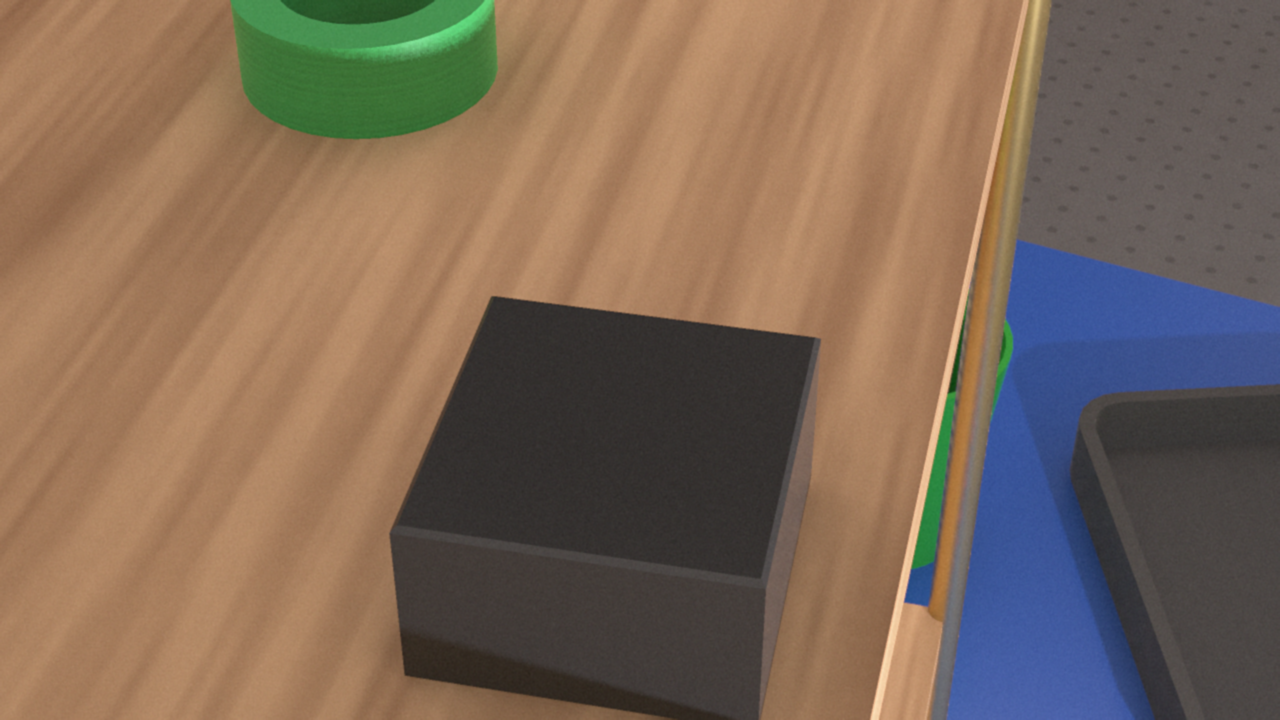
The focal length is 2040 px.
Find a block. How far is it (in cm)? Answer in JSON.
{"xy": [609, 511], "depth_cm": 25.7}
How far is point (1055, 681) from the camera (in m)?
0.85
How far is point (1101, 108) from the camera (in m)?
2.58
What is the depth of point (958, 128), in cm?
37.6
